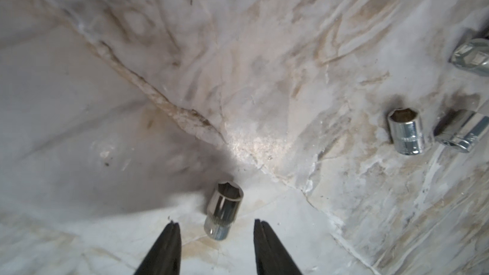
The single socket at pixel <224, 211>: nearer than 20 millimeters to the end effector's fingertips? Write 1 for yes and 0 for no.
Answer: 1
